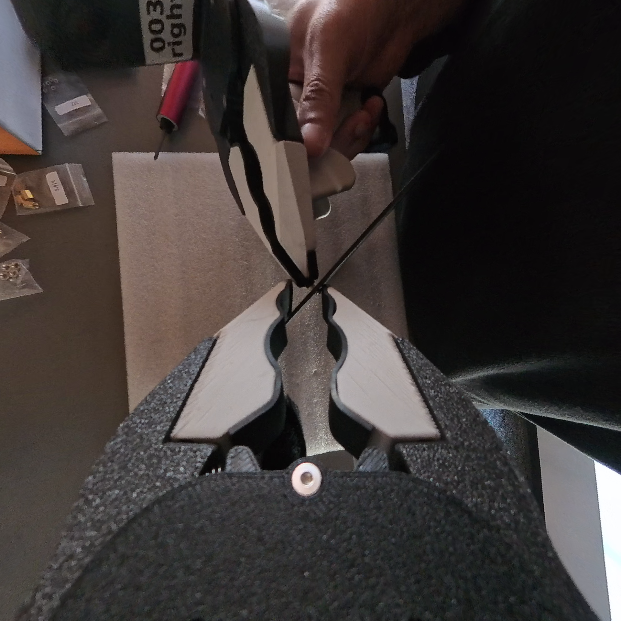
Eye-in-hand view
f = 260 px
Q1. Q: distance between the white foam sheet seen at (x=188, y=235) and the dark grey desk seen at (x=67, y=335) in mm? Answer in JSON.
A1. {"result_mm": 142}

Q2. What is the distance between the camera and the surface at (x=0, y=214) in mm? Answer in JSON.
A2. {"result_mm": 234}

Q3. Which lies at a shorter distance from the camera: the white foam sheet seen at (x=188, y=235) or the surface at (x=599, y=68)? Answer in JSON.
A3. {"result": "surface at (x=599, y=68)"}

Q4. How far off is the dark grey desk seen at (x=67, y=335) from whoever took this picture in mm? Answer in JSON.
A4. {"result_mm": 237}

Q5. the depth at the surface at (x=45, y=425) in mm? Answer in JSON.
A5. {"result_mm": 231}

